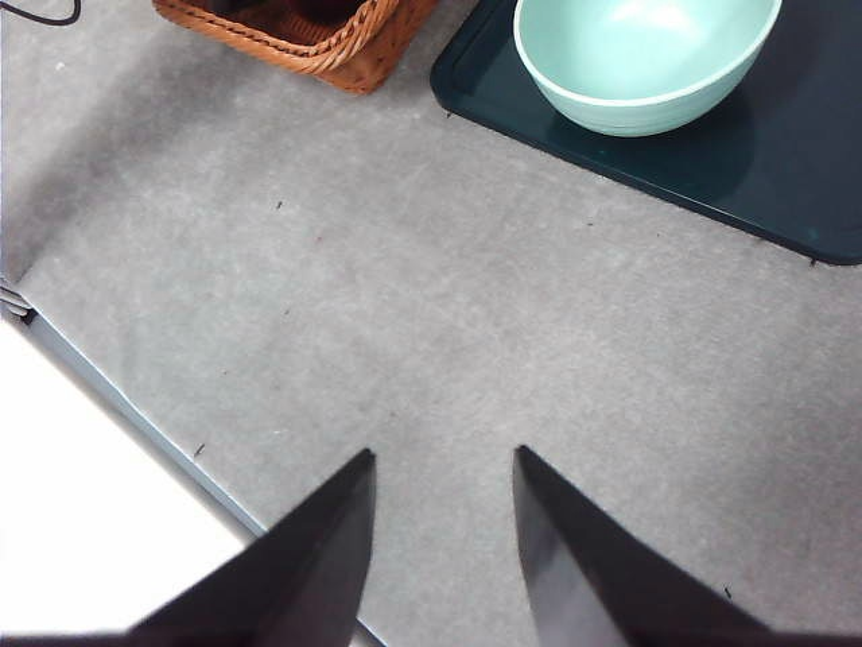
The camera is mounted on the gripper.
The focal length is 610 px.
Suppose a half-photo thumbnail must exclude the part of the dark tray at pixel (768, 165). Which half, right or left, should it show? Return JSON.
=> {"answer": "left"}
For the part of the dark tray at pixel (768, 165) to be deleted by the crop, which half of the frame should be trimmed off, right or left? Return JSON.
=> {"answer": "right"}
